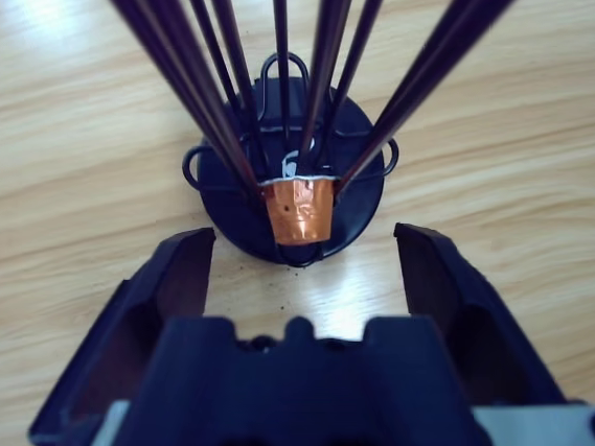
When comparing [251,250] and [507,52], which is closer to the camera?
[251,250]

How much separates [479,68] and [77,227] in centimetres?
26.8

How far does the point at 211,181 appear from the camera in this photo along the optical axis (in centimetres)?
18.3

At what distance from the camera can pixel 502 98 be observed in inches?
7.99

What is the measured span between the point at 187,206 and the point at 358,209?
0.103 metres

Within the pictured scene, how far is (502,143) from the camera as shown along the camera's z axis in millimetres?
201

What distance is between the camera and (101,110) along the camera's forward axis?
0.192 m

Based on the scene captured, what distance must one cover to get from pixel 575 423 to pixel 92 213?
0.221 m

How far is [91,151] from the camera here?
7.47 inches

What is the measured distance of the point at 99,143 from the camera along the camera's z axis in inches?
7.49

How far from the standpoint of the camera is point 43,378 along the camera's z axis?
0.177 metres

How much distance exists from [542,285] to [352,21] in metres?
0.206

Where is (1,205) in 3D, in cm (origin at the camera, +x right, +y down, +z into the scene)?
(-17.8, -1.1, 18.5)

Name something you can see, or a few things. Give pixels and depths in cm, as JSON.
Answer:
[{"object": "holder", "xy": [232, 217], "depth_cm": 18.3}]

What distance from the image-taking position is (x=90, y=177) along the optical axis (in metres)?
0.189

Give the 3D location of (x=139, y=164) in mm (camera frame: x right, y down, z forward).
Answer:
(-95, -35, 190)

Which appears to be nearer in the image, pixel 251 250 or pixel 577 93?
pixel 251 250
